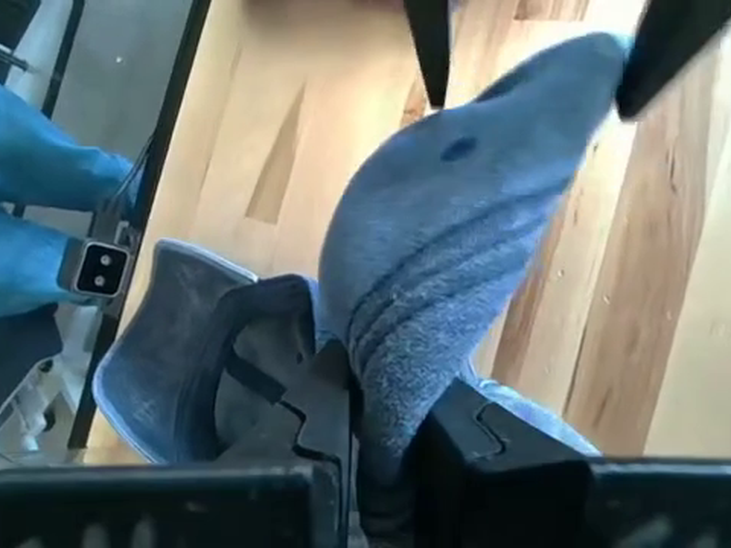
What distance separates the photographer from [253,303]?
1.130ft

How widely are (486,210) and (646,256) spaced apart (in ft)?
0.796

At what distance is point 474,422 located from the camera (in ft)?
0.227

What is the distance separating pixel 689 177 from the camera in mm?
296

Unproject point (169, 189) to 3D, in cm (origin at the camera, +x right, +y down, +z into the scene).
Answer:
(-17.6, -7.6, 43.2)

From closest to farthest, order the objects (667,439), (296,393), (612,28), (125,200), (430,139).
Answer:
(296,393), (430,139), (667,439), (612,28), (125,200)

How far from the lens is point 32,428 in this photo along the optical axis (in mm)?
1023

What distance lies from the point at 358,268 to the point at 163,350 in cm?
33.3

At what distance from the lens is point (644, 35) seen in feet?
0.459

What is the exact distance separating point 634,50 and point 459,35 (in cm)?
23.7

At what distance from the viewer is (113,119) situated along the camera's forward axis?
1.676 meters

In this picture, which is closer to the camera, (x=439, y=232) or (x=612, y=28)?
(x=439, y=232)

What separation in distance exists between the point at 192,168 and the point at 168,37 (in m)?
1.493

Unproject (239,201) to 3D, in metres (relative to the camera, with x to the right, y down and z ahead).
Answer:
(-0.105, -0.060, 0.403)

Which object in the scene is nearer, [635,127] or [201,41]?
[635,127]

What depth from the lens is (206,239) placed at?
1.340 ft

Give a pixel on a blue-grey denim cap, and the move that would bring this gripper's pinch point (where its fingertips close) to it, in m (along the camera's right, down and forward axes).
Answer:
(456, 229), offset (0.015, -0.027, -0.014)

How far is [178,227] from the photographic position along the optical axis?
1.381 feet
